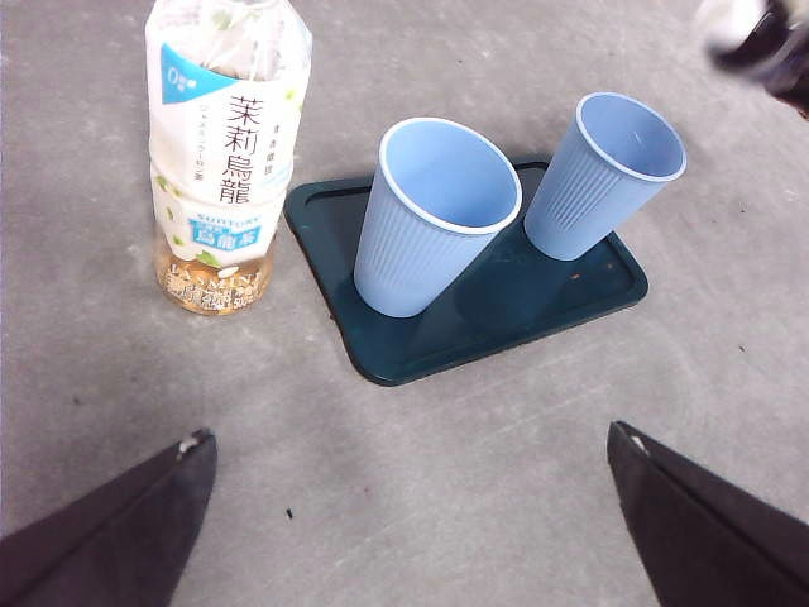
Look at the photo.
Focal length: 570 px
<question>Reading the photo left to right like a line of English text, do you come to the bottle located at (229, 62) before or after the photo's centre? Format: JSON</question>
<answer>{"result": "before"}</answer>
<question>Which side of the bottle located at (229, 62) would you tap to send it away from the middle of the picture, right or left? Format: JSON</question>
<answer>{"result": "right"}</answer>
